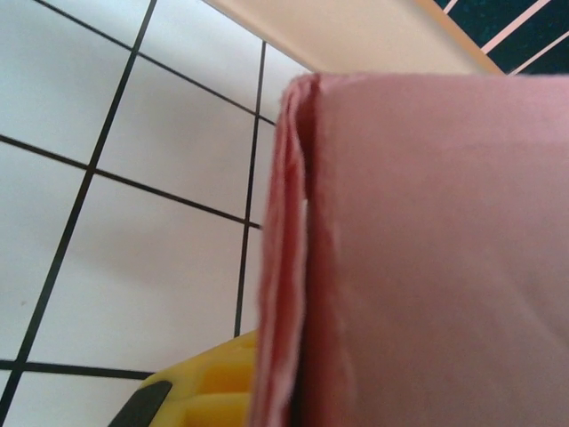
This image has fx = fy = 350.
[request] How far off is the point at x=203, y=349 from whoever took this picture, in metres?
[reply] Looks like 0.191 m.
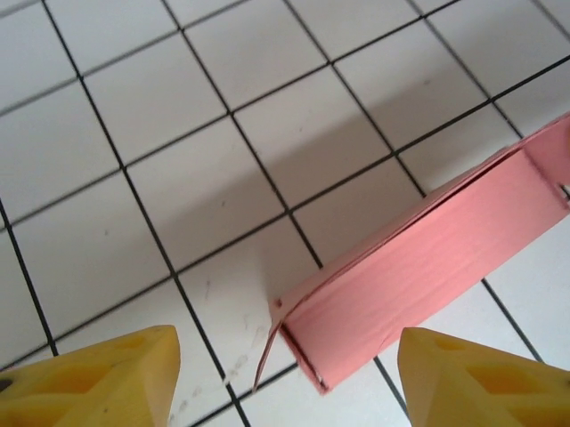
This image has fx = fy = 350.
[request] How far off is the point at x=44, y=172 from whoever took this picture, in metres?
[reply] Looks like 0.289 m.
